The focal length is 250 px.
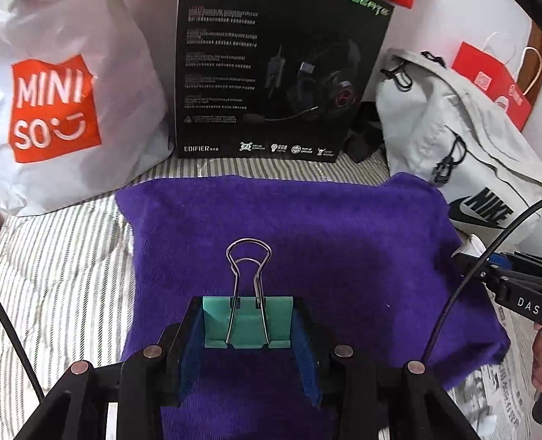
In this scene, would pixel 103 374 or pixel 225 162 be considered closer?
pixel 103 374

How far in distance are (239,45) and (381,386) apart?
0.257 metres

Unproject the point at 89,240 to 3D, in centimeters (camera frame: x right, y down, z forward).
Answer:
(-16.6, 1.6, 18.5)

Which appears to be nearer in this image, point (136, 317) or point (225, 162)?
point (136, 317)

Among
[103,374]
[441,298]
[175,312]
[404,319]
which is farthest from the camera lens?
[441,298]

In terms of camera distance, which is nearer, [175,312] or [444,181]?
[175,312]

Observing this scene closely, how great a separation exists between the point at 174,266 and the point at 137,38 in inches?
7.20

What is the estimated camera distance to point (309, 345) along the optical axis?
3.03 inches

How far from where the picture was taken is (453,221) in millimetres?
293

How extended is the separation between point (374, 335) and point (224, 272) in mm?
134

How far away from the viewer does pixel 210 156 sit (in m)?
0.284

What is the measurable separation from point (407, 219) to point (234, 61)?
25.7 centimetres

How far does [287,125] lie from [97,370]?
279 mm

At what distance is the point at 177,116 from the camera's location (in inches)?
9.14

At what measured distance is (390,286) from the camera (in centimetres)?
21.3

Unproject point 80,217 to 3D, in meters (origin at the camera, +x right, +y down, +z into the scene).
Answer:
(-0.189, -0.006, 0.197)

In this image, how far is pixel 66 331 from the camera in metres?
0.129

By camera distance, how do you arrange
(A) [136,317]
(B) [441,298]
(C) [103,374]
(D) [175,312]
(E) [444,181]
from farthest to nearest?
(E) [444,181]
(B) [441,298]
(D) [175,312]
(A) [136,317]
(C) [103,374]

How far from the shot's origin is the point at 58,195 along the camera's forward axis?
176 mm

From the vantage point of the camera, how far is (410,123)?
0.274m

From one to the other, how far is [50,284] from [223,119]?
237mm

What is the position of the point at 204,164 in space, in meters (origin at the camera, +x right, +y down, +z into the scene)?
(-0.076, -0.065, 0.278)

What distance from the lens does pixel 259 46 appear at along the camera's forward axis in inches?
7.63
